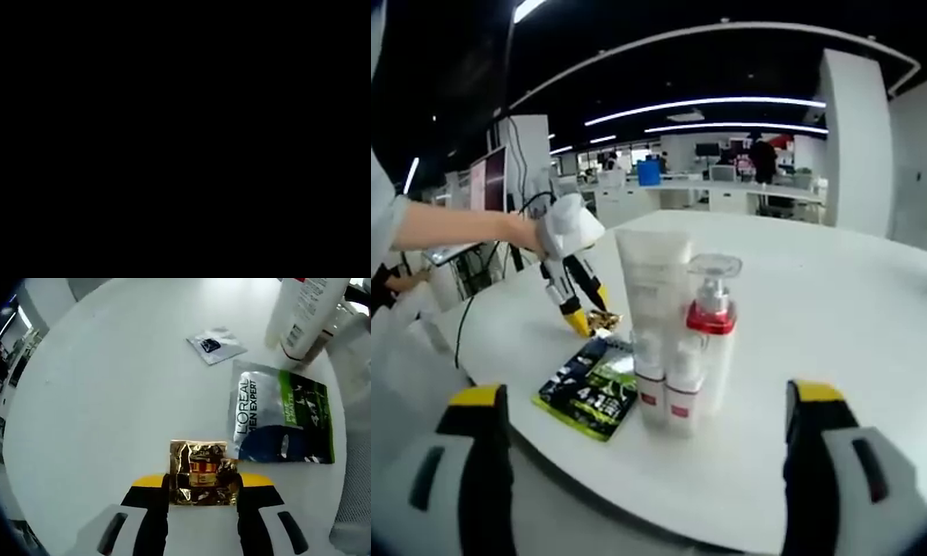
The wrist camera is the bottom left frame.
Camera-to-point (185, 423) range (centimetres)? No need to be exact. Reply in plain English.

14 centimetres or so.

Is it point (179, 336) or the crumpled gold foil sachet at (200, 473) that's farther from the camera? Reply in plain English.

It would be point (179, 336).

At what distance from the camera does the white round table at (104, 402) appear (centimetres)? No need to be exact. Reply in plain English.

Somewhere near 16 centimetres.

I'd like to know which is nearer the camera: point (236, 315) or point (277, 373). Reply in plain English.

Point (277, 373) sits closer.

How far is the small silver sachet at (216, 346) from where the picture was taken (centimetres)? No need to be exact. Reply in plain English.

About 17 centimetres.

In this picture, how far from the camera is point (150, 440) (centimetres)? No need to be exact. Reply in plain English.

14 centimetres or so.

Check: point (173, 409) nearer than 6 centimetres to camera? Yes or no?

no

In this image, is point (188, 486) over 22 centimetres away from the camera? Yes or no?

no

